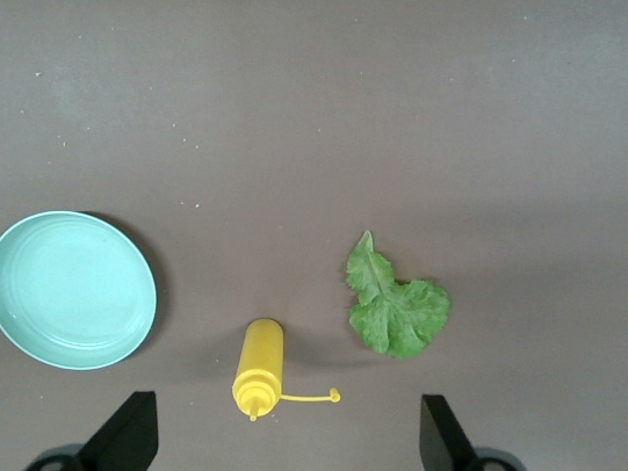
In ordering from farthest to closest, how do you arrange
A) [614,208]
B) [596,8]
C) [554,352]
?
[554,352] > [614,208] > [596,8]

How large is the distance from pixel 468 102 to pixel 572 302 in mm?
290

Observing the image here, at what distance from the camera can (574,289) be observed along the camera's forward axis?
0.563 metres

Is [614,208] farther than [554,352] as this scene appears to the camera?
No

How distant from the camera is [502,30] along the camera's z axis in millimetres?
496

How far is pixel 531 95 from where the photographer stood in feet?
1.677

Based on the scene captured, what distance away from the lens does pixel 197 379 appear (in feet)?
1.926

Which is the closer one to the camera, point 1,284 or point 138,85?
point 138,85

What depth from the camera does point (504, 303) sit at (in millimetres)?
566

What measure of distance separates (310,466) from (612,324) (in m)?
0.448

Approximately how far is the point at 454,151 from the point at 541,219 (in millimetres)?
140

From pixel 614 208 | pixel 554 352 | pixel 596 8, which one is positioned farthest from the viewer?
pixel 554 352

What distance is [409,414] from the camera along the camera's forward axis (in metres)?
0.601

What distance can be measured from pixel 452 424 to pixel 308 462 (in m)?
0.557

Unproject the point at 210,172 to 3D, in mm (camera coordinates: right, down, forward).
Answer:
(-120, -74, 528)

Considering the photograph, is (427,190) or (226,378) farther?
(226,378)

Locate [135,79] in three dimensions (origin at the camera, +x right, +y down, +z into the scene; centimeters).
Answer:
(-19.9, -17.4, 50.5)

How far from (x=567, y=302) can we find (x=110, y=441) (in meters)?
0.588

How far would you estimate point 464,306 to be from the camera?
56.7cm

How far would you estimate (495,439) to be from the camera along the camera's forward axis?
610 mm

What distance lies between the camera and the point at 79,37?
1.624 ft

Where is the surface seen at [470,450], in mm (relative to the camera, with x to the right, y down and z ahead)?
(40, 55, 113)

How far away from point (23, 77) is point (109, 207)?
167 mm
